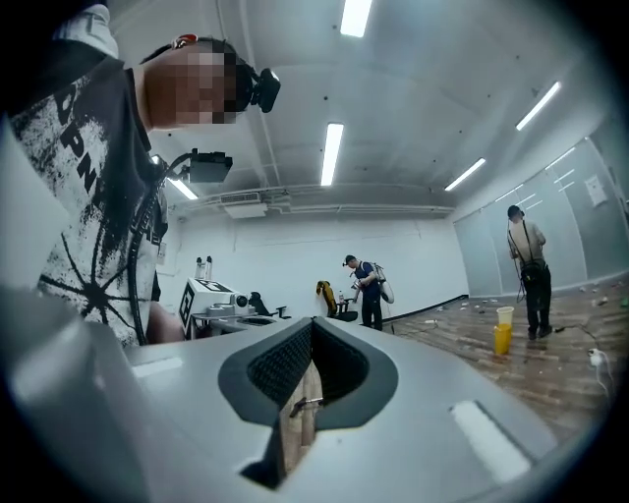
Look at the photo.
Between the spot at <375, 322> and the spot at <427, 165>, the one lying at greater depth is the spot at <427, 165>.
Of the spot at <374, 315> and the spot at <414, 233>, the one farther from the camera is the spot at <414, 233>.
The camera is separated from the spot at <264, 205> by 3.25 m.
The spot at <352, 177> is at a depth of 3.65 m.
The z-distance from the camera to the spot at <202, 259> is 3.50 m.
